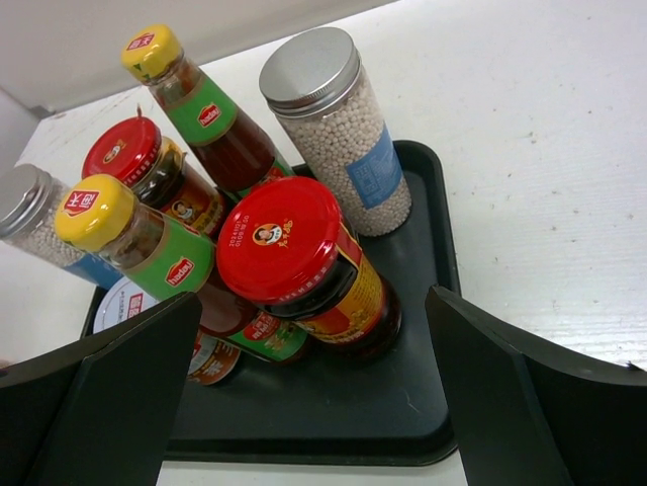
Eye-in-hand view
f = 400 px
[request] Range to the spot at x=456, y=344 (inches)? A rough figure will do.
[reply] 5 inches
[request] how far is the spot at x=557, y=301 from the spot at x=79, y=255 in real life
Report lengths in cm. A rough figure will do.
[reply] 35 centimetres
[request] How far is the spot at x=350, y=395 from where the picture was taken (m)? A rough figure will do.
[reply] 0.27 metres
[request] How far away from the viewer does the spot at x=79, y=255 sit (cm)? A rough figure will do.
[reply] 31 centimetres
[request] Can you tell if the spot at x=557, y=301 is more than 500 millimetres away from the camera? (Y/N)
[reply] N
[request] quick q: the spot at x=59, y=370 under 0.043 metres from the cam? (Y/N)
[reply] N
